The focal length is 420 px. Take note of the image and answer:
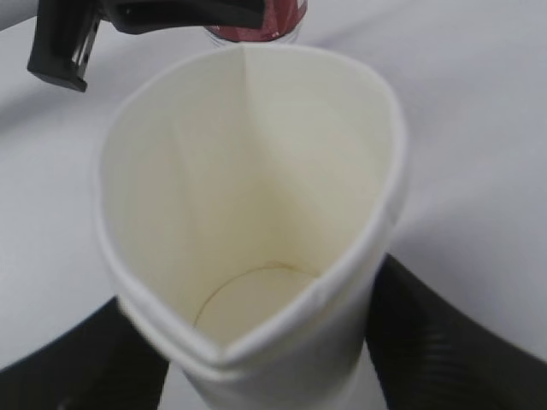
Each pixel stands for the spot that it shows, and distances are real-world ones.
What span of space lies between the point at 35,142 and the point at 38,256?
14.2cm

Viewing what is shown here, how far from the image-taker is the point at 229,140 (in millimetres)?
124

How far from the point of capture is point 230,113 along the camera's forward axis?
119 mm

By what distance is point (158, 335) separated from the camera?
0.095 m

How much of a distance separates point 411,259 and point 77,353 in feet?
0.533

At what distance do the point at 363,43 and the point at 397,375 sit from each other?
0.992 ft

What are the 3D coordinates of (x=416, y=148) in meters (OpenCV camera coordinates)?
(0.084, -0.025, 0.251)

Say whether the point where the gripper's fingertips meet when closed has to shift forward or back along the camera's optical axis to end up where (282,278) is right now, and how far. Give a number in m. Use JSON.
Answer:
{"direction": "forward", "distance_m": 0.041}

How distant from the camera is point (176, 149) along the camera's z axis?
0.113 m

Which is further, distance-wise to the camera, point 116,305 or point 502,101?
point 502,101

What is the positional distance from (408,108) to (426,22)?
11.3 centimetres

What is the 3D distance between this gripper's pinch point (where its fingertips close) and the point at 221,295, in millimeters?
44

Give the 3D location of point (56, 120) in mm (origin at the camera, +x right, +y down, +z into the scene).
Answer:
(-196, -62, 379)

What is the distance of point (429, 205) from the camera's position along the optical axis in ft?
0.722

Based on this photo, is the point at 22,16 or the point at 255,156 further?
the point at 22,16

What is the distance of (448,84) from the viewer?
284mm

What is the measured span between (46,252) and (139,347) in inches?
8.38

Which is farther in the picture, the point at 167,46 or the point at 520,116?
the point at 167,46

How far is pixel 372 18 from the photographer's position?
0.372 m

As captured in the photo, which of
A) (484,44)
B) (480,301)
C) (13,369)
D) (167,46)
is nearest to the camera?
(13,369)

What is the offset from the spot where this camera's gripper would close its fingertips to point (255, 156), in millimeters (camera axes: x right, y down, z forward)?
(-5, -36, 10)

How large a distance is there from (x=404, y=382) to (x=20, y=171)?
341 mm

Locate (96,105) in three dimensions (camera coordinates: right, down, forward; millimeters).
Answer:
(-162, -76, 381)

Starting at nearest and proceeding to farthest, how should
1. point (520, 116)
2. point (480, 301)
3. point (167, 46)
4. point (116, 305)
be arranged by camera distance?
point (116, 305) < point (480, 301) < point (520, 116) < point (167, 46)

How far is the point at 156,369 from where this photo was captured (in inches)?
3.86

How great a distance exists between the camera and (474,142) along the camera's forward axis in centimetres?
24.3

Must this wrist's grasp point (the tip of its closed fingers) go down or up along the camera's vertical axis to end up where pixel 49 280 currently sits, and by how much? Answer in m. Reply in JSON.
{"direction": "down", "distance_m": 0.028}
